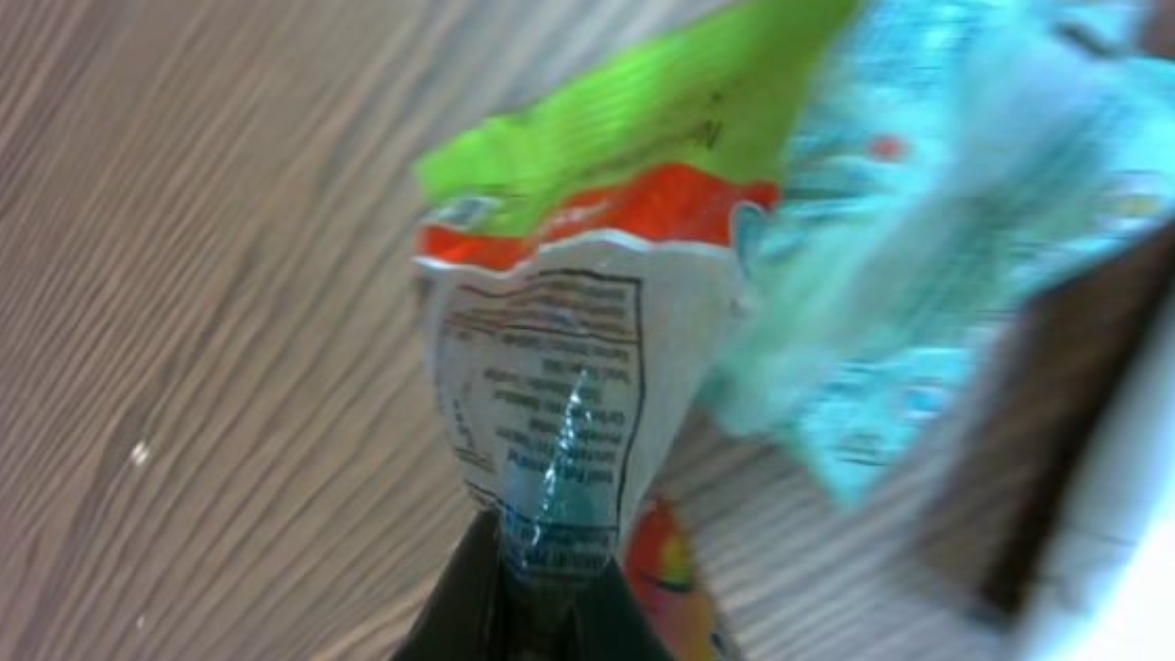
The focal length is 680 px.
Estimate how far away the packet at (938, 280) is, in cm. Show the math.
Real span ≈ 13.1 cm
Endpoints: (835, 498), (1071, 1)
Span in pixels = √((1071 - 835)² + (498 - 1)²) = 550 px
Distance = focal length · real span / span in pixels = 680 · 13.1 / 550 = 16.2 cm
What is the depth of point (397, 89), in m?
0.19
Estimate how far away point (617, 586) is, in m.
0.07
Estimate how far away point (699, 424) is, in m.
0.20
